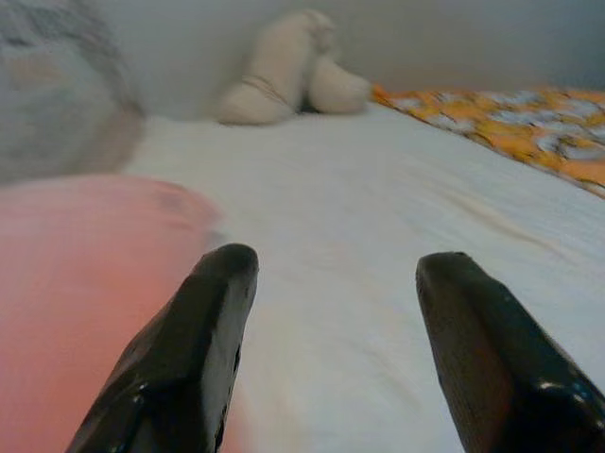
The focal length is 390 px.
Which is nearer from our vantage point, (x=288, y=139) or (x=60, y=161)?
(x=60, y=161)

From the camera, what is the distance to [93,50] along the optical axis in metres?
0.885

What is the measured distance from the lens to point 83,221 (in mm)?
280

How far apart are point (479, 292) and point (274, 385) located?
24.8 cm

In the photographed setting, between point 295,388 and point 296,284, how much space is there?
135 millimetres

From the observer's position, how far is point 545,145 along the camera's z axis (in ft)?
2.697

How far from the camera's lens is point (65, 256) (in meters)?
0.237

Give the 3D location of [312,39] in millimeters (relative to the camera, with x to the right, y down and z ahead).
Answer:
(21, -537, 1099)

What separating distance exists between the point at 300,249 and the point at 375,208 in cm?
16.9

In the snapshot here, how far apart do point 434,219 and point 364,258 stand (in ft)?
0.509

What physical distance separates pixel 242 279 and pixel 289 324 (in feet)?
0.910

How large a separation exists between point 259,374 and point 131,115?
3.170 ft

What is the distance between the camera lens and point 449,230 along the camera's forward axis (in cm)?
52.6

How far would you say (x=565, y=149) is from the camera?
0.795m

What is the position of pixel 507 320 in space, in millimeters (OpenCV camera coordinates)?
(35, 16, 67)

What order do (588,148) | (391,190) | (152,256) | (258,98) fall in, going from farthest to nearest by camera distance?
(258,98) → (588,148) → (391,190) → (152,256)

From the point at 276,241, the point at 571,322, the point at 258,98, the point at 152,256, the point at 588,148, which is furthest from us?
the point at 258,98

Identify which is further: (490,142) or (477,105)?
(477,105)

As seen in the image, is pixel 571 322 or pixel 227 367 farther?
pixel 571 322

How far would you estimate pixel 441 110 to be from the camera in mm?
1140

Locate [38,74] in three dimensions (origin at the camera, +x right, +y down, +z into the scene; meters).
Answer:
(-0.404, -0.232, 0.583)

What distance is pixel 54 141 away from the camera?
22.67 inches

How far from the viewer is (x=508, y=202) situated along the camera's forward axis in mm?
604
